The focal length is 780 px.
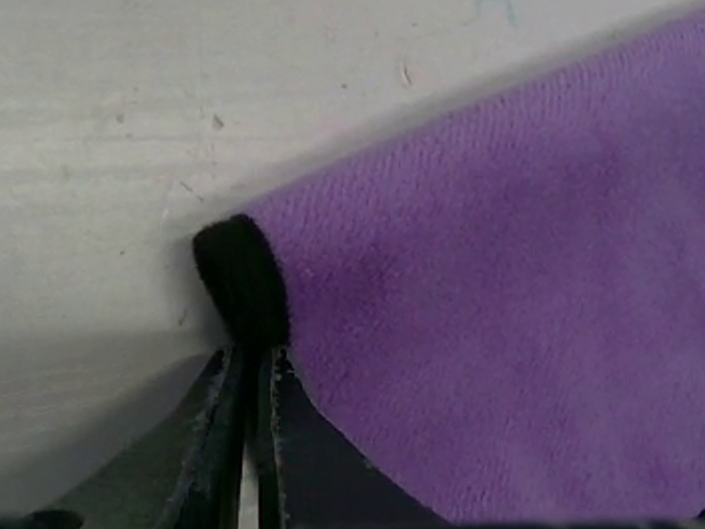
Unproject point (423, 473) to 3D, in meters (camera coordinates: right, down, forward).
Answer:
(0.015, 0.046, 0.175)

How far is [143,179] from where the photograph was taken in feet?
0.48

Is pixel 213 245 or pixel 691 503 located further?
pixel 691 503

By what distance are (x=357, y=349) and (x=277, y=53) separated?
0.214 ft

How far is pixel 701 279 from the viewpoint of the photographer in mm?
230

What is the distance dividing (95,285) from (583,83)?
134mm

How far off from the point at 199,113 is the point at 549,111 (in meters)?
0.09

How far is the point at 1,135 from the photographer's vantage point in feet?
0.43

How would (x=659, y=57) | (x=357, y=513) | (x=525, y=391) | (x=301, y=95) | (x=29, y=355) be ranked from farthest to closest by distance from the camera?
(x=659, y=57)
(x=525, y=391)
(x=301, y=95)
(x=29, y=355)
(x=357, y=513)

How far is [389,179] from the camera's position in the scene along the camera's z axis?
0.17m

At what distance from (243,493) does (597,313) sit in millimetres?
142

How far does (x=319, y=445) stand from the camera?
0.317ft

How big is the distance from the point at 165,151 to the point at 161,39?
0.073ft

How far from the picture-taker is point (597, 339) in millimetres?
208

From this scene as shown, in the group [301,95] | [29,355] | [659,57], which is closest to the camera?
[29,355]

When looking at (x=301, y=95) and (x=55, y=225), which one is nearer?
(x=55, y=225)

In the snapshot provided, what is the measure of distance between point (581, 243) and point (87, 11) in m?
0.13

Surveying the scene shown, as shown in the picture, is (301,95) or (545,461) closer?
(301,95)

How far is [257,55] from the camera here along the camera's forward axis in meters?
0.16

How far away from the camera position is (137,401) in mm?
143

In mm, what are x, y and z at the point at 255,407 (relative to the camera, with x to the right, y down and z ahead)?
(-14, 20, 110)

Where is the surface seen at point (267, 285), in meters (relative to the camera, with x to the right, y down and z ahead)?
(-0.017, 0.004, 0.153)

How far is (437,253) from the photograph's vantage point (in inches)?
7.05
